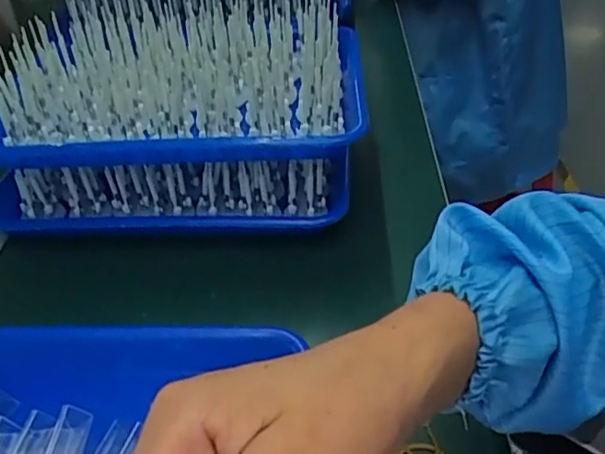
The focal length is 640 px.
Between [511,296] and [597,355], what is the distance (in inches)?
3.04

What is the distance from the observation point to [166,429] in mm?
191

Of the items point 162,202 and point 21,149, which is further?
point 162,202

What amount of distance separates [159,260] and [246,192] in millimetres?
103

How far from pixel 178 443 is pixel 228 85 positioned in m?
0.440

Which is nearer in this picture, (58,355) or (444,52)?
(58,355)

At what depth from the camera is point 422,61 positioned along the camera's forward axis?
3.627 feet

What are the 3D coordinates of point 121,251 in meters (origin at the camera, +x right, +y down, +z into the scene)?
(-0.164, 0.022, 0.573)

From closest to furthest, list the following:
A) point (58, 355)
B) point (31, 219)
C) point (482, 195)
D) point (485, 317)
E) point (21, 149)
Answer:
point (485, 317) < point (58, 355) < point (21, 149) < point (31, 219) < point (482, 195)

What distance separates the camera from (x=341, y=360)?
210 millimetres

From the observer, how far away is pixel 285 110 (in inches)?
21.08

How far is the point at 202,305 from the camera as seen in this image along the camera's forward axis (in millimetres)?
593

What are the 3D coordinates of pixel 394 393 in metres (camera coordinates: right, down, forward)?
(0.030, 0.054, 0.207)

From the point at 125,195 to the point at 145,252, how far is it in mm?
54

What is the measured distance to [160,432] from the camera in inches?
7.50

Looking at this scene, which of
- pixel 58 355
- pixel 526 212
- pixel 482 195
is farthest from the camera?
pixel 482 195

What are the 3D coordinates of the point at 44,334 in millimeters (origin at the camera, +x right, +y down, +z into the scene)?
(-176, 74, 433)

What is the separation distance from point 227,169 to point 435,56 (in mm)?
667

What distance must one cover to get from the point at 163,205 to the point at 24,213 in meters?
0.130

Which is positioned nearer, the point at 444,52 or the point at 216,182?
the point at 216,182

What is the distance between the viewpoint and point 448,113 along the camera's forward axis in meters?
1.167

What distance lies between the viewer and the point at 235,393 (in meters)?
0.199

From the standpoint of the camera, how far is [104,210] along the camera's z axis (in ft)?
1.886
